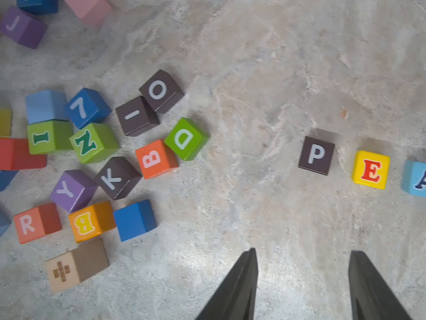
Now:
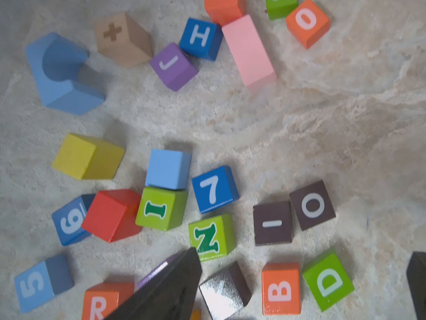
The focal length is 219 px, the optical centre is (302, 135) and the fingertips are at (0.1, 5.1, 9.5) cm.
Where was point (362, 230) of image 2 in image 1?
[208, 98]
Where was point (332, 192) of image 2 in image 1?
[178, 79]
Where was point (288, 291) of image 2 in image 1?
[157, 156]
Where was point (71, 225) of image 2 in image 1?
out of view
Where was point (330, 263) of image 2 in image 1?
[181, 126]
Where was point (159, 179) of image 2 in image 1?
[38, 116]
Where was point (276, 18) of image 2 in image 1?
out of view
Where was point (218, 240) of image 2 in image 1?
[94, 140]
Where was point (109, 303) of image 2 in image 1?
[33, 216]
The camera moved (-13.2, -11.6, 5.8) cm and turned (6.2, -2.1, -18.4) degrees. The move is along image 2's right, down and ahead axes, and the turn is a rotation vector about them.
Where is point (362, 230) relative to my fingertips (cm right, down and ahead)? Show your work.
In image 1: (208, 98)
Lens distortion: small, but non-square pixels can throw off triangulation
Depth by eye ≈ 18.7 cm
Right of the camera ≈ 5.2 cm
Down from the camera ≈ 7.5 cm
Offset = (right, down, depth) − fingertips = (5.2, 7.5, 18.7) − (0.1, 5.1, 9.5) = (5.1, 2.4, 9.2) cm
If I closed now, would that point be between the fingertips? no
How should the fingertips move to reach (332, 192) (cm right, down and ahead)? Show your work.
In image 1: (178, 79)
Lens distortion: small
Corrected for the turn = (178, 79) rotated by (-6.2, 2.1, 18.4) degrees = (211, 71)
Shift in x = 211 − 332 = -121 px
Pixels from centre = 211 − 302 = -91 px
Depth = (focal length × move right − pixels from centre × move ahead) / shift = (219 × (-13.2) − (-91) × 5.8) / (-121) = (-2890.8 − (-527.8)) / (-121) = -2363 / (-121) = 19.5 cm
Right of the camera ≈ 2.6 cm
Down from the camera ≈ 4.7 cm
Offset = (right, down, depth) − fingertips = (2.6, 4.7, 19.5) − (0.1, 5.1, 9.5) = (2.5, -0.4, 10.0) cm
If I closed now, would that point be between the fingertips? no
